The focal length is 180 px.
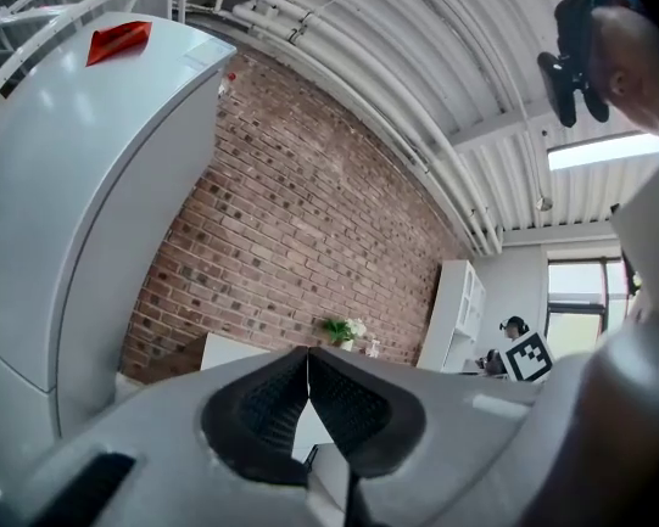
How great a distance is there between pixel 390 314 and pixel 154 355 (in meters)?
1.526

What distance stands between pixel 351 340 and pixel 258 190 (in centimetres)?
101.1

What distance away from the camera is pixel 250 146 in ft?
2.673

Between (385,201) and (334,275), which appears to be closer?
(334,275)

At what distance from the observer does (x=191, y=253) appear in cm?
68.3

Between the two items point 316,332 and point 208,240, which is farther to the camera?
point 316,332

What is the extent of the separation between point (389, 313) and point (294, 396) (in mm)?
1431

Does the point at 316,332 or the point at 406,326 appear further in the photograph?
the point at 406,326

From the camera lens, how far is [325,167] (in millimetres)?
1075

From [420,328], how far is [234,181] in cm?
193.3

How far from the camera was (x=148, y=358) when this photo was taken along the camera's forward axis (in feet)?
1.795

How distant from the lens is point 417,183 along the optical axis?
5.472 feet

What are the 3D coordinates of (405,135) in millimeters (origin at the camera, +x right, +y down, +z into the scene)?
(638, -1023, 1269)

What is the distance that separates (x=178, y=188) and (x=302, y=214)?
0.633 meters

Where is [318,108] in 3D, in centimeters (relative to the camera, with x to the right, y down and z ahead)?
(-4.7, -108.9, 105.4)

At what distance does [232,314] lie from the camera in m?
0.784

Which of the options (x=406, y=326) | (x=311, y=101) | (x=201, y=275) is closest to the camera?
(x=201, y=275)

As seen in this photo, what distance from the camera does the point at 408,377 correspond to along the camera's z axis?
7.1 cm

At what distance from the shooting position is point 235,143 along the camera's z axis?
769mm

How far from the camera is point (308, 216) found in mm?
1012

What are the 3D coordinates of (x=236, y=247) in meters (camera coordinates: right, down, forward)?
(-0.439, -0.075, 0.798)

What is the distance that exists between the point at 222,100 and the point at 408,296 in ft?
6.362

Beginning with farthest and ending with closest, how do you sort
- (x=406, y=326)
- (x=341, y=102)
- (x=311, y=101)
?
1. (x=406, y=326)
2. (x=341, y=102)
3. (x=311, y=101)
